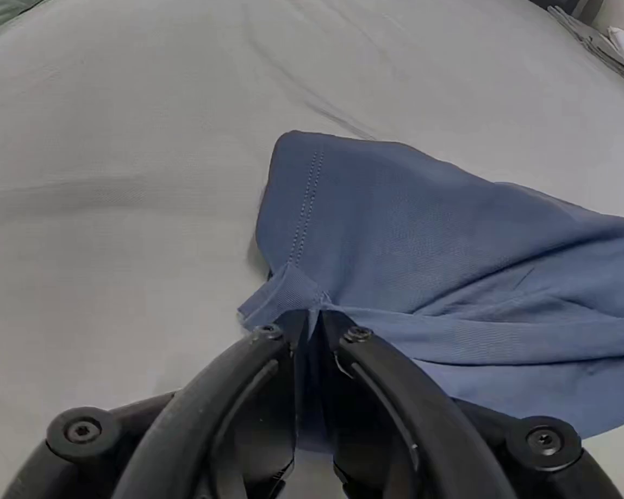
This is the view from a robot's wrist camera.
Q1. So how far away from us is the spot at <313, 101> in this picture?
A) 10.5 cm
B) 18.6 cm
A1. B)

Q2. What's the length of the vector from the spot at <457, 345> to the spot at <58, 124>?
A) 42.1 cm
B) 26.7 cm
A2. B)

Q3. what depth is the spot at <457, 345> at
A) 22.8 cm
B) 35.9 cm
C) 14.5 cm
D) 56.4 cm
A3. C)

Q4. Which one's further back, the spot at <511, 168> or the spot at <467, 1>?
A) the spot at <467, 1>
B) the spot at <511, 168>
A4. A)

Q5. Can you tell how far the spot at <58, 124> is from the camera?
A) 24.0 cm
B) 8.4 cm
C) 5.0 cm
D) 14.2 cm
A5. D)

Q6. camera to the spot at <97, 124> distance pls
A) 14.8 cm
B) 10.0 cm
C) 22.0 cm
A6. A)

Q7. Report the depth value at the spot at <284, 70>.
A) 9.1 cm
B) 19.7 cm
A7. B)

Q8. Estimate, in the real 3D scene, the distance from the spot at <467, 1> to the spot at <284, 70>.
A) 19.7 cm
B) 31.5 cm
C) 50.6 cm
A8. C)

